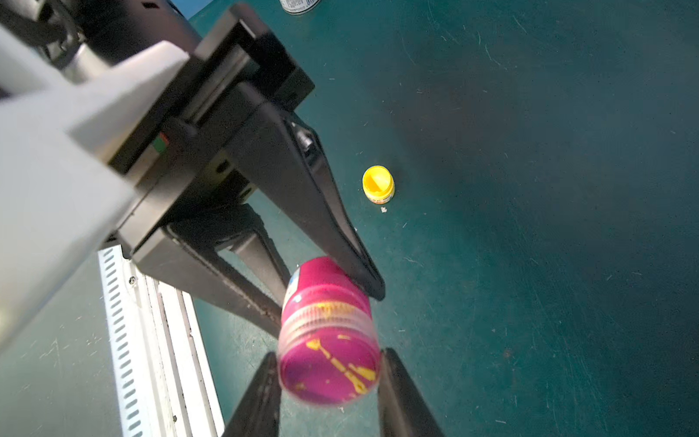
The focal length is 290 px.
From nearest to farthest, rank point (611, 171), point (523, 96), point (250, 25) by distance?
1. point (250, 25)
2. point (611, 171)
3. point (523, 96)

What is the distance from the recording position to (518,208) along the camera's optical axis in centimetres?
31.1

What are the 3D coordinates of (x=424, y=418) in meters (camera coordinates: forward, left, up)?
(0.072, -0.017, -0.043)

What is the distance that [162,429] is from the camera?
33.3cm

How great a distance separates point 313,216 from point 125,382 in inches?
16.46

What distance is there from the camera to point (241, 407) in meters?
0.071

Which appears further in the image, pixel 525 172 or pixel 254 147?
pixel 525 172

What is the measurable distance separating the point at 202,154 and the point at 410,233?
259 millimetres

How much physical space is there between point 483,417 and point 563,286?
0.430 ft

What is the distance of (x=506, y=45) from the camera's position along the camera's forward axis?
0.358 metres

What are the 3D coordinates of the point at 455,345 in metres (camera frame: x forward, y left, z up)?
(0.293, -0.099, -0.112)

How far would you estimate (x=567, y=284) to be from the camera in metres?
0.287

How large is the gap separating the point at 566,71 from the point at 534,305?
23.9cm

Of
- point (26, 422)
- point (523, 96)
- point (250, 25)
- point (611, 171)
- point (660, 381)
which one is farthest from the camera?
point (26, 422)

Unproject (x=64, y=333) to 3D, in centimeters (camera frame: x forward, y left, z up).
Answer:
(39.7, 41.5, -15.6)

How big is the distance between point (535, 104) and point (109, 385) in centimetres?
60.5

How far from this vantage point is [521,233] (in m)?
0.305

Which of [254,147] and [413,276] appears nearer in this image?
[254,147]

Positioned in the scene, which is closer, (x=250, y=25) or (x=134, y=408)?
(x=250, y=25)

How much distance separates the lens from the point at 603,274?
0.284 m

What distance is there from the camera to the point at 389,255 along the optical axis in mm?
327

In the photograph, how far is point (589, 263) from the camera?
288 millimetres

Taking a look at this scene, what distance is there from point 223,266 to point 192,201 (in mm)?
28
